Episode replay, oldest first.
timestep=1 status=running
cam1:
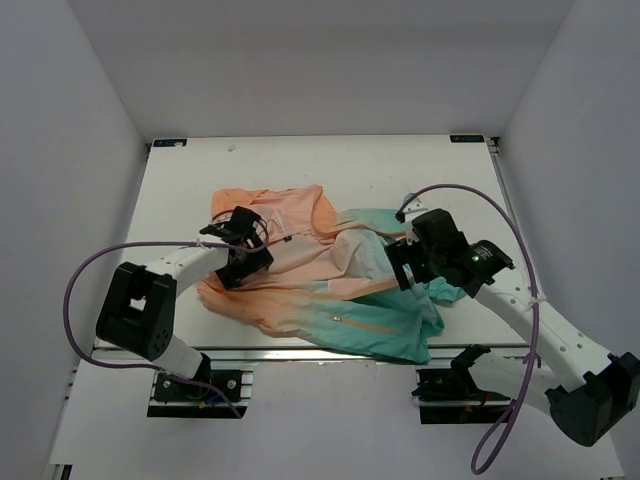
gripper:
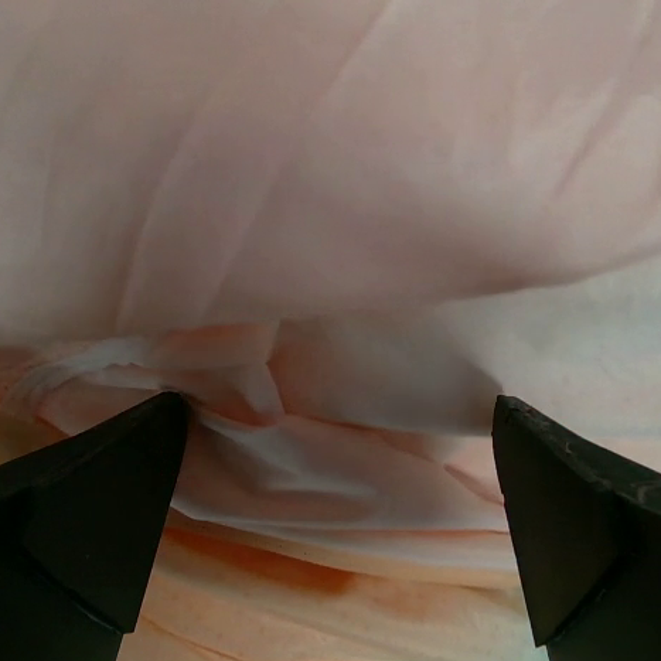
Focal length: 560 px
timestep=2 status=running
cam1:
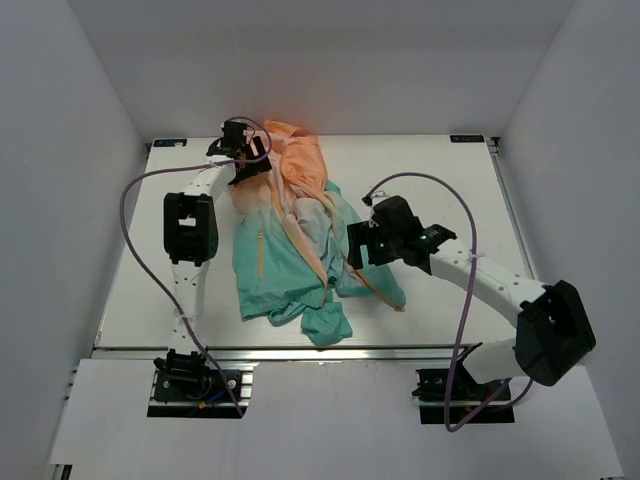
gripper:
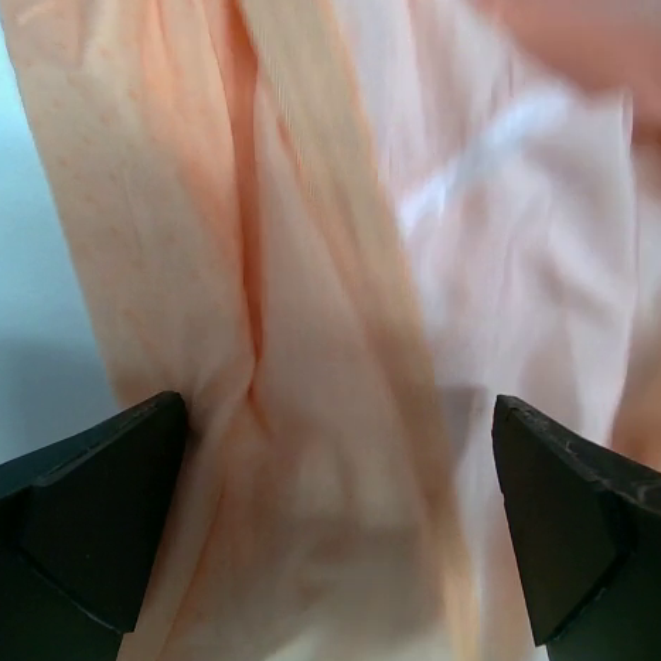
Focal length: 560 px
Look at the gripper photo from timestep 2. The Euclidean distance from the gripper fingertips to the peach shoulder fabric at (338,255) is 43 mm.
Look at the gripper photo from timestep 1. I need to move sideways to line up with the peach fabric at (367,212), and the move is 8 mm right.
